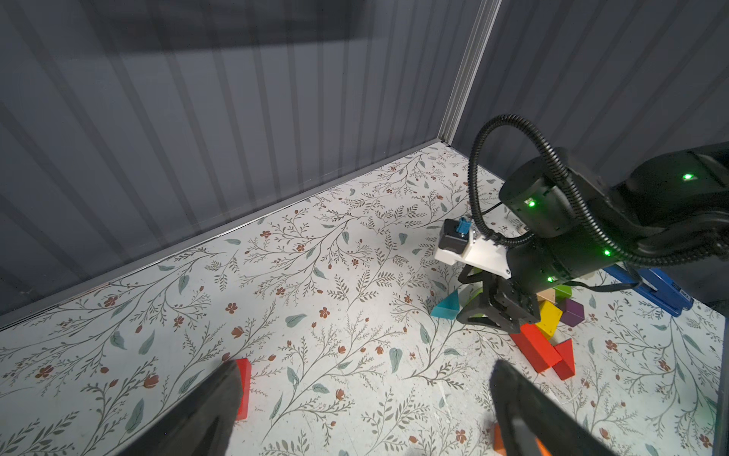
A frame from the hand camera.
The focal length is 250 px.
The estimated depth of point [414, 219] from the camera is 57.5cm.
Point [608, 325] appears at a camera distance of 44.8cm.
From the lens, point [84, 221] is about 37.2cm away.
The 3D distance between point [414, 219] and point [76, 319] comes to 58.0cm.
Comparing point [283, 87] and point [431, 214], the more distant object is point [431, 214].
Point [650, 30] appears at a camera distance of 46.7cm.
Point [76, 319] has a depth from the camera of 36.0cm.
